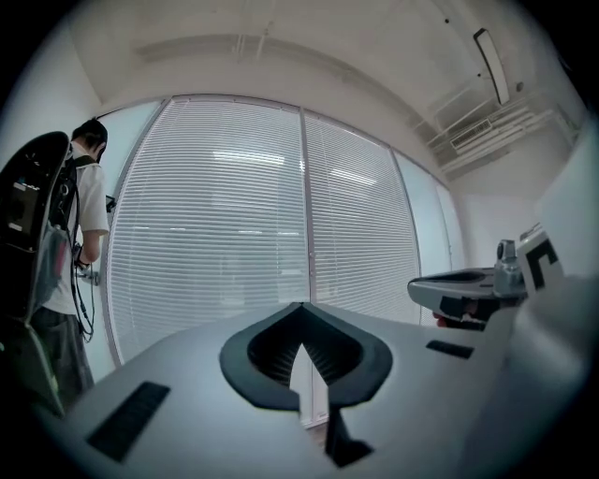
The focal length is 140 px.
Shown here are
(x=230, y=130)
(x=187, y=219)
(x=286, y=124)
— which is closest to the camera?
(x=187, y=219)

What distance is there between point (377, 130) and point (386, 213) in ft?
2.91

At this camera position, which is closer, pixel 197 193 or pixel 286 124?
pixel 197 193

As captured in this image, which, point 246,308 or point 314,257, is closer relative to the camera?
point 246,308

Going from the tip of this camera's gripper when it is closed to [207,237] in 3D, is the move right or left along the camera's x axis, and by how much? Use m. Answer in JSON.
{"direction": "left", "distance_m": 0.385}

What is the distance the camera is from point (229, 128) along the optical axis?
1.937 feet

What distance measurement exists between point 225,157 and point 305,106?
2.437 ft

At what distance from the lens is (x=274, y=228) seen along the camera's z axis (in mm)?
625

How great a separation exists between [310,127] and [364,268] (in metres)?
0.95

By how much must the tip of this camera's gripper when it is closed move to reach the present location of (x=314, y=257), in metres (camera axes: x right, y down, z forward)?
(0.061, 0.044, 0.562)

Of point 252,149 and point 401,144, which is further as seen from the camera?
point 401,144

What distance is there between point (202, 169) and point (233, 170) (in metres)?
0.14

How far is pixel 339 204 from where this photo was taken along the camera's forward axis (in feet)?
2.53

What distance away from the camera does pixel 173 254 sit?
44.7cm

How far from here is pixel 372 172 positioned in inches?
36.30

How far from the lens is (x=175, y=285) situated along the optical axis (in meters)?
0.43

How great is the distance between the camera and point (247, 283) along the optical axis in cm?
55.0

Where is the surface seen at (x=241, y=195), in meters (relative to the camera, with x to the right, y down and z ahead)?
(-0.259, -0.184, 0.584)

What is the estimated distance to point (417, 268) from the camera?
96.7 cm

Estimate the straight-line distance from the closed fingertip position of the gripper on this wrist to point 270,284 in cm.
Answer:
51.7

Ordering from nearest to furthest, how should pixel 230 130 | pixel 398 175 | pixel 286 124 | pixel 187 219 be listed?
pixel 187 219 < pixel 230 130 < pixel 286 124 < pixel 398 175

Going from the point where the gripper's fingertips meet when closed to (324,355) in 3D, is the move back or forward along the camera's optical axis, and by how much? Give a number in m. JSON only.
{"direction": "back", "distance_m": 0.034}

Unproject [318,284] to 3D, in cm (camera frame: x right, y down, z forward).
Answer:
(8.8, 23.0, 66.1)

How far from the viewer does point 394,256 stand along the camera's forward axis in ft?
2.89

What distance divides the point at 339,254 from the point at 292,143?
67.2 cm

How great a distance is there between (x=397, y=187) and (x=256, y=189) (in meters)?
1.10

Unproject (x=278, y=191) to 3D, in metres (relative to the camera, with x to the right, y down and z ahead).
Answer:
(-0.105, -0.222, 0.652)
